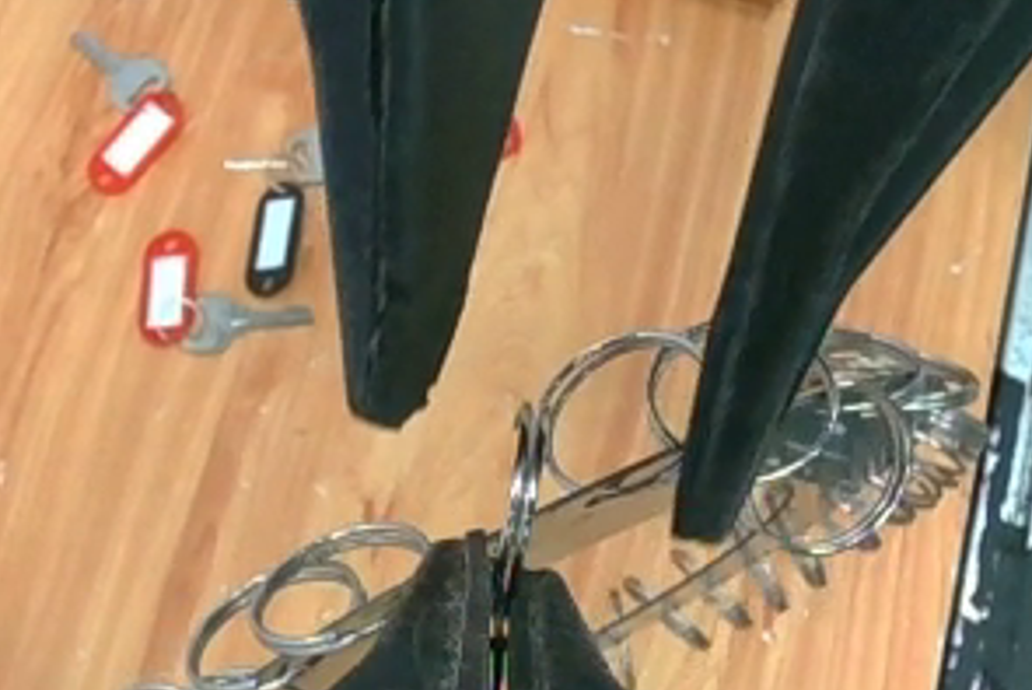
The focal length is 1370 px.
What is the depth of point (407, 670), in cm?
10.4
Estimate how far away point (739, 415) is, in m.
0.119
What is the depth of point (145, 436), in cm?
52.1
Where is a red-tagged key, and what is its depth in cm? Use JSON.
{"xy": [169, 264], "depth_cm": 53.9}
